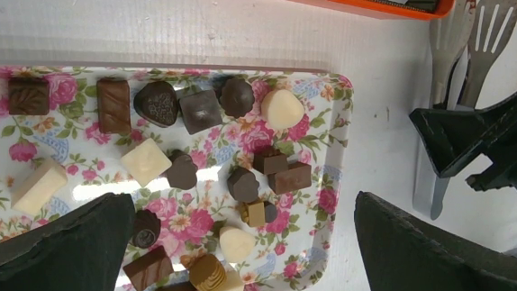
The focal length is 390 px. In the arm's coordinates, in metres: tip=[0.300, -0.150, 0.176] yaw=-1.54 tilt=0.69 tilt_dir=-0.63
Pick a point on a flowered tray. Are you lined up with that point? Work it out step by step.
Flowered tray: at (1, 143)
Where the gripper would land if it went straight down: (148, 113)
Error right in the picture: about -0.092 m
Error up in the picture: about -0.012 m
Picture right, in the arm's axes = (cos(yaw), sin(yaw)) = (cos(-1.54), sin(-1.54)) = (0.031, -1.000)
Picture up, in the arm's axes = (-sin(yaw), cos(yaw)) = (1.000, 0.031)
Move = error right * picture right + error up * picture up = -0.092 * (0.031, -1.000) + (-0.012) * (1.000, 0.031) = (-0.015, 0.092) m
Target = tip + move = (0.300, -0.150) + (-0.015, 0.092) = (0.285, -0.058) m
Distance to move = sqrt((-0.015)^2 + 0.092^2) = 0.093 m
Lined up (within 0.02 m)? 0.093 >= 0.02, so no
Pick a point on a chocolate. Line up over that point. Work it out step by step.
Chocolate: at (155, 101)
Where the gripper would land if it went straight down: (148, 113)
Error right in the picture: about 0.004 m
Error up in the picture: about 0.009 m
Picture right, in the arm's axes = (cos(yaw), sin(yaw)) = (cos(-1.54), sin(-1.54)) = (0.031, -1.000)
Picture up, in the arm's axes = (-sin(yaw), cos(yaw)) = (1.000, 0.031)
Move = error right * picture right + error up * picture up = 0.004 * (0.031, -1.000) + 0.009 * (1.000, 0.031) = (0.009, -0.004) m
Target = tip + move = (0.300, -0.150) + (0.009, -0.004) = (0.309, -0.154) m
Distance to move = sqrt(0.009^2 + (-0.004)^2) = 0.010 m
Lined up already (within 0.02 m)? 0.010 < 0.02, so yes
